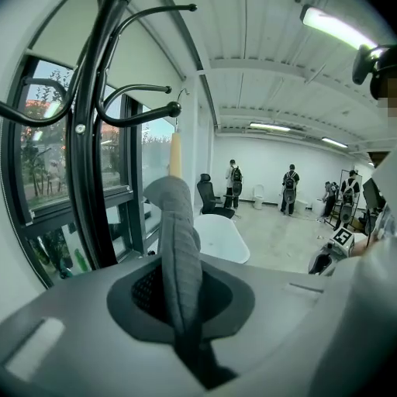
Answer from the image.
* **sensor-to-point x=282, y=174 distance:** 3.80 meters
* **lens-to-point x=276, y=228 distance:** 2.64 meters
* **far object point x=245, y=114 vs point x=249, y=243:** point x=245, y=114
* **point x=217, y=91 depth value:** 1.83 meters
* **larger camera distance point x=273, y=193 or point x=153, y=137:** point x=273, y=193
